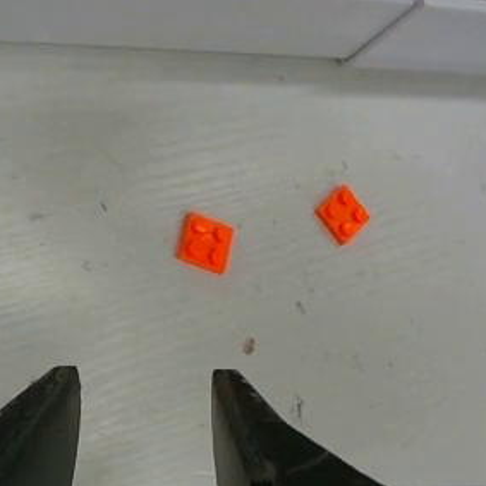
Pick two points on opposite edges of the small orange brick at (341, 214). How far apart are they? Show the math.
Physical span ≈ 1.6 cm
Edges: (328, 197), (357, 233)
Span in the image = √((357 - 328)² + (233 - 197)²) = 46 px
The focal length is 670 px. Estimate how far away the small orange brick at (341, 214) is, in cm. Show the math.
Depth = focal length × physical span / span in the image = 670 × 1.6 / 46 = 23.3 cm
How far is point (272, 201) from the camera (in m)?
0.230
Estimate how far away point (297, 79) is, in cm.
24.2
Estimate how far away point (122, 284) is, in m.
0.205
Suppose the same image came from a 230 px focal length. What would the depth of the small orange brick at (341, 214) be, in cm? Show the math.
Depth = focal length × physical span / span in the image = 230 × 1.6 / 46 = 8.0 cm
